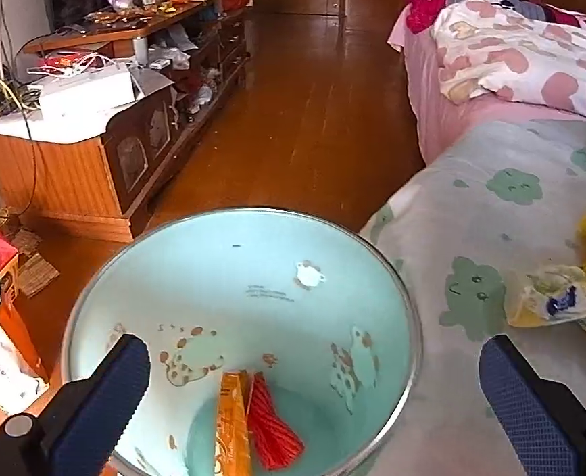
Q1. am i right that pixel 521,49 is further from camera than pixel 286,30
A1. No

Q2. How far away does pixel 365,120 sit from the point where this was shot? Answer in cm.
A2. 180.9 centimeters

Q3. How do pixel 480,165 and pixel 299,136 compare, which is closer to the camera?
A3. Pixel 480,165

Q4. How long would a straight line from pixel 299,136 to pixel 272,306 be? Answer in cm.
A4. 138.7 centimeters

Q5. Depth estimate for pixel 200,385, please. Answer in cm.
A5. 40.8 centimeters

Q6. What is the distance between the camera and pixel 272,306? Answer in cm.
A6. 37.8 centimeters

